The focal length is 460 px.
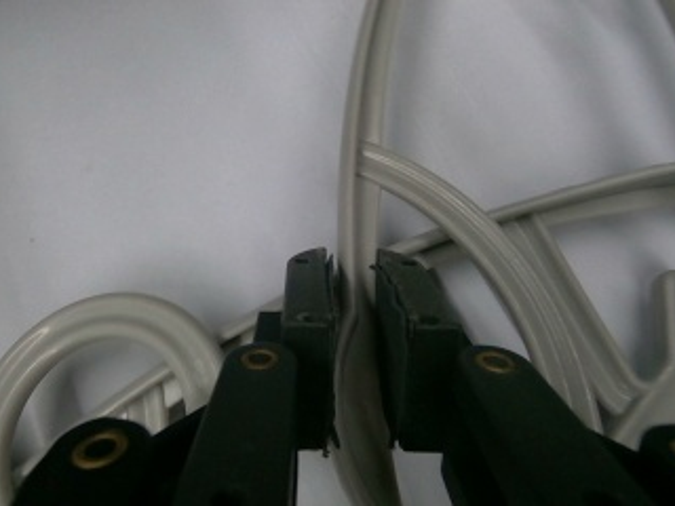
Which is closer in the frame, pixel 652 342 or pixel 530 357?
pixel 530 357

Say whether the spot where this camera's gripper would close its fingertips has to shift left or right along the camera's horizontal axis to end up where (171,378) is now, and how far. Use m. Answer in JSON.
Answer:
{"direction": "left", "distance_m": 0.037}

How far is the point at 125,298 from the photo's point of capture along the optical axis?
0.096m

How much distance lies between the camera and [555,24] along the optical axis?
16.1 cm

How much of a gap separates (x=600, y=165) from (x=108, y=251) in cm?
15.3

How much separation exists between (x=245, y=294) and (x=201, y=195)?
35mm

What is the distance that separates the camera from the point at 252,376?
0.062 metres

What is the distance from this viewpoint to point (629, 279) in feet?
0.445

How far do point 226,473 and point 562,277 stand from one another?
85 millimetres

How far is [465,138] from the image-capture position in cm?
14.8

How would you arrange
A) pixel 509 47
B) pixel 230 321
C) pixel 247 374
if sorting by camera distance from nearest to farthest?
pixel 247 374, pixel 230 321, pixel 509 47

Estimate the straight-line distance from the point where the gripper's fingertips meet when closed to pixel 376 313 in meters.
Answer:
0.022

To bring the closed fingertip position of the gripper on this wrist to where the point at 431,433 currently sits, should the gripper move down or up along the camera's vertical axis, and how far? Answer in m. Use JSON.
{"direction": "down", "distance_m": 0.022}

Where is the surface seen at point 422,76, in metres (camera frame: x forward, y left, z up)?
(0.154, -0.028, 0.058)

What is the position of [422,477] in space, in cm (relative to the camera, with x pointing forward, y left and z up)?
(10.7, -1.9, -5.2)

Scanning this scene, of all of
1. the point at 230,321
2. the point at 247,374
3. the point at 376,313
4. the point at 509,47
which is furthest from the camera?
the point at 509,47

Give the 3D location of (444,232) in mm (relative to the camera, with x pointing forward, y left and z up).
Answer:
(101, -23, 4)

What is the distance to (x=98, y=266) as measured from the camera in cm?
13.4

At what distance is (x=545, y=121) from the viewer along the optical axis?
0.492 feet

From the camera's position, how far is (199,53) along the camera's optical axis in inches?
6.10

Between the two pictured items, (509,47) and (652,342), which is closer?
(652,342)

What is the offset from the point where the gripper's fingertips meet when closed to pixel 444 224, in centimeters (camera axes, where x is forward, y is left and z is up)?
(-1.4, -2.2, 1.2)

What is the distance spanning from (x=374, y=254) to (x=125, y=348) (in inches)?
2.91

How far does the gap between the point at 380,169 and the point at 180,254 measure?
0.070 m

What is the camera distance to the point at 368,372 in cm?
9.0

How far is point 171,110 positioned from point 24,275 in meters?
0.069

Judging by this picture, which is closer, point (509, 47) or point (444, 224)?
point (444, 224)
